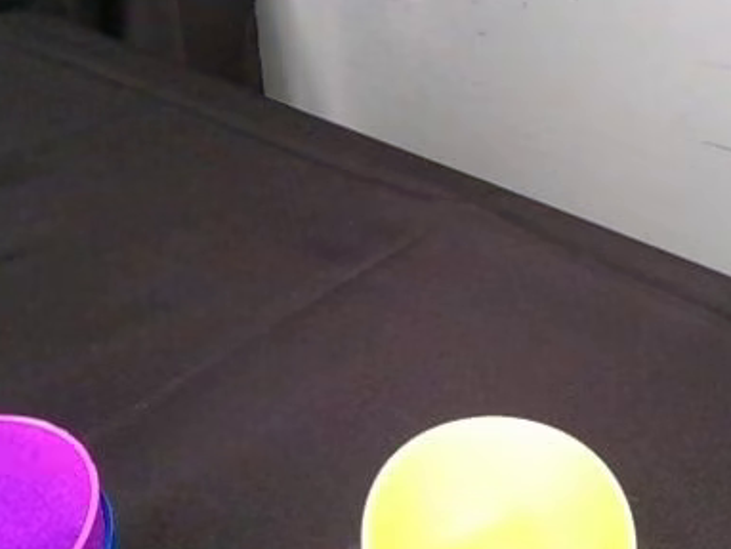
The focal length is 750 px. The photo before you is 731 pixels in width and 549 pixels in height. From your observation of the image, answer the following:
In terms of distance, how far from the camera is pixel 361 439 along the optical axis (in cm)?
29.0

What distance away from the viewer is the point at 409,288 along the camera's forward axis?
1.225 feet

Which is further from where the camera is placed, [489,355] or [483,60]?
[483,60]

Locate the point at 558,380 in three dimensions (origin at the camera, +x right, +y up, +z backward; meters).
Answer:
(0.082, -0.045, -0.313)

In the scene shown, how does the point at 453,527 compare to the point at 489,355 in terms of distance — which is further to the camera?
the point at 489,355

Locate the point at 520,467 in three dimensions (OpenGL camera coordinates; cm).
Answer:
(3.6, -4.5, -17.0)

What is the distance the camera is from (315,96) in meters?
0.969

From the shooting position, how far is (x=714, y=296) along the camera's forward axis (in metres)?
0.356

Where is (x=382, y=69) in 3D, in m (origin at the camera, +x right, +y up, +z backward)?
(0.021, 0.229, -0.864)

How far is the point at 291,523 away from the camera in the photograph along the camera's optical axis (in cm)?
25.9

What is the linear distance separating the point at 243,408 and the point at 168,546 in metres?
0.067

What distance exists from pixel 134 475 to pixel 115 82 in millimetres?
417

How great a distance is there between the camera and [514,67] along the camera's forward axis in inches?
28.75

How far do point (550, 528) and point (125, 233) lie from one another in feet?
1.052

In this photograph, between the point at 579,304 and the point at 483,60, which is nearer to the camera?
the point at 579,304

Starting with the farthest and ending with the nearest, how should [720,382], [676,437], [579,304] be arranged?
[579,304], [720,382], [676,437]

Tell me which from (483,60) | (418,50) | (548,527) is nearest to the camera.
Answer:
(548,527)

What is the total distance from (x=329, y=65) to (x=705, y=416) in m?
0.730

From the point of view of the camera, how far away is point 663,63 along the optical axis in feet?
2.018

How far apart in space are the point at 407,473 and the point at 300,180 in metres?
0.328

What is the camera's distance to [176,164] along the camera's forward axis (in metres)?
0.497

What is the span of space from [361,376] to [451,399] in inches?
1.60

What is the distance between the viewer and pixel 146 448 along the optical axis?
29.3 cm
